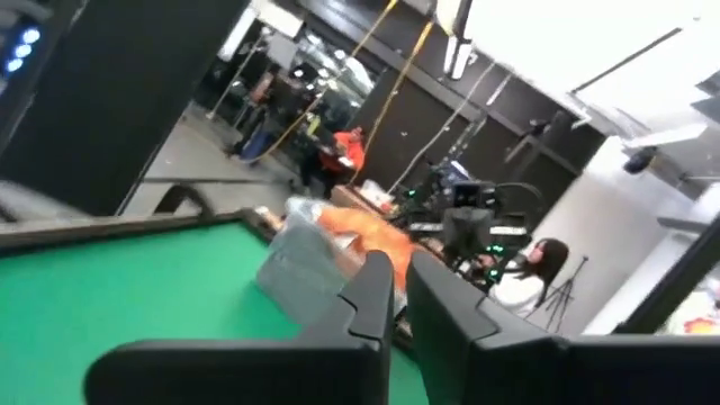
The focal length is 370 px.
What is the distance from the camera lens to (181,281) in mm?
481

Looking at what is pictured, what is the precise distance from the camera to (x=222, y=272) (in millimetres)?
561

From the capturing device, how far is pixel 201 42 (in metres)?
1.639

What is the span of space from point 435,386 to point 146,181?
9.926ft

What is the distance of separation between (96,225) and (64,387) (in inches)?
8.82

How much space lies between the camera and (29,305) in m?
0.324

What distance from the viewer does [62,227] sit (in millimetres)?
408

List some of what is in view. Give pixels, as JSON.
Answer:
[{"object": "seated person", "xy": [529, 279]}]

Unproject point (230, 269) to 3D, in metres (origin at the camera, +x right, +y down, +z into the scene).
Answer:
(-0.215, 0.102, 0.585)

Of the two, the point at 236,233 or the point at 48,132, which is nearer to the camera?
the point at 236,233

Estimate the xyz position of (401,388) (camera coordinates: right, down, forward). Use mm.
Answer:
(62, 300, 594)

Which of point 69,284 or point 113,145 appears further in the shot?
point 113,145

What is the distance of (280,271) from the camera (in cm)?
57.2

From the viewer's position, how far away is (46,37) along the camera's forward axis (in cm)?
159.8

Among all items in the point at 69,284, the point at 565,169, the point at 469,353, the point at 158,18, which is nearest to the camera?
the point at 469,353

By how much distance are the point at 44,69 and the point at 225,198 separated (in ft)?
5.965

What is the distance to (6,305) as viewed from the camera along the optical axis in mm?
313

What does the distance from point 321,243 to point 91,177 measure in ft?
5.873
